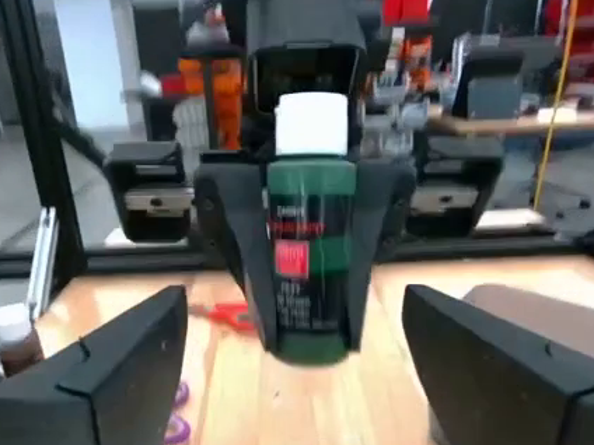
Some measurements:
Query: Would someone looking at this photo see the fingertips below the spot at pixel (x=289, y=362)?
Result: No.
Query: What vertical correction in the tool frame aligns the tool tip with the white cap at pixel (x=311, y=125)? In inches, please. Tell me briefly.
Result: Around 1.3 inches up, I think.
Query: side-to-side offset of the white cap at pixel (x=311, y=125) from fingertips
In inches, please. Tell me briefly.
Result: Approximately 0.4 inches to the right.
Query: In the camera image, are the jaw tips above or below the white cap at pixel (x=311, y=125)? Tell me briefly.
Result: The jaw tips appear below the white cap at pixel (x=311, y=125) in the camera image.
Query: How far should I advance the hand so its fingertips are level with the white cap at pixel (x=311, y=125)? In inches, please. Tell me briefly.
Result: Around 2.7 inches forward.
